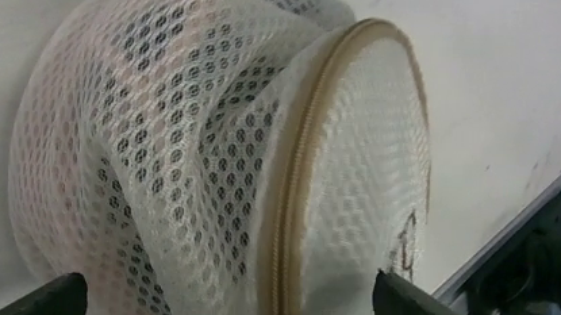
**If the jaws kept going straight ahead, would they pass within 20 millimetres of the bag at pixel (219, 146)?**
No.

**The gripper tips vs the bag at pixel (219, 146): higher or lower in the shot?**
Lower.

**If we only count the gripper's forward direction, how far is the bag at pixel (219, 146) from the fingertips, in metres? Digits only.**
0.021

